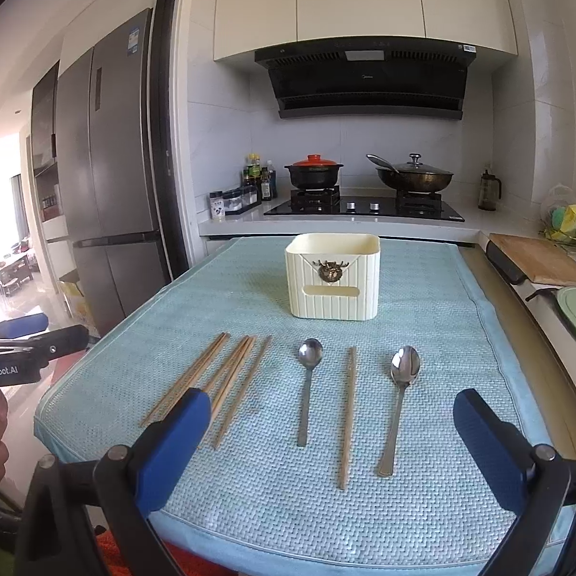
**Question:** If the small spoon near (310, 354) should be pushed away from the large spoon near (405, 363), do the fingers go on its left or right side in the camera image?
Options: left | right
**Answer:** right

**Question:** A point one quarter of the way from the large spoon near (405, 363) toward the small spoon near (310, 354) lies on which side of the large spoon near (405, 363), right or left?
Options: left | right
**Answer:** left

